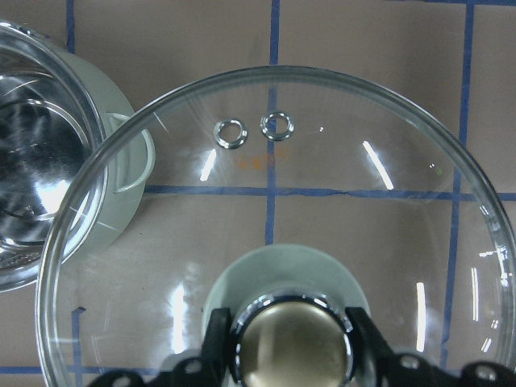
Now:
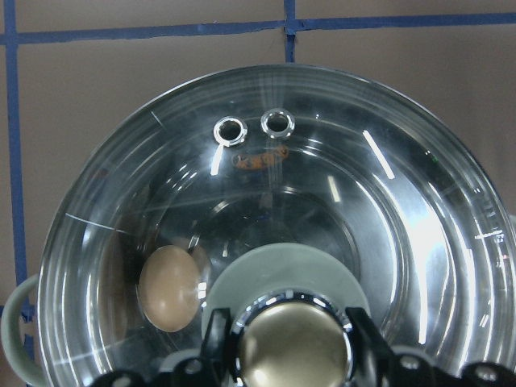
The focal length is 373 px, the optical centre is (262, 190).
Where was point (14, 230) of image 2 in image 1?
out of view
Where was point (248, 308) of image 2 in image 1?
moved
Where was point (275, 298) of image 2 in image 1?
moved
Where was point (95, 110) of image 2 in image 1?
out of view
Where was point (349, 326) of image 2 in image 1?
moved
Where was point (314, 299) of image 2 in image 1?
moved
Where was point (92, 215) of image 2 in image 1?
out of view
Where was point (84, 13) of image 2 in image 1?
out of view
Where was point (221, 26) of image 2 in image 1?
out of view
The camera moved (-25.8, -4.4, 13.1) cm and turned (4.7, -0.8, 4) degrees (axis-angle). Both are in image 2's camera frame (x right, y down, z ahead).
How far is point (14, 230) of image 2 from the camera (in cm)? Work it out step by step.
In image 1: out of view, so can't triangulate
Depth ≈ 32.0 cm
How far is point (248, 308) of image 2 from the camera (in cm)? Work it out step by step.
In image 1: it moved, so can't triangulate
Depth ≈ 13.8 cm
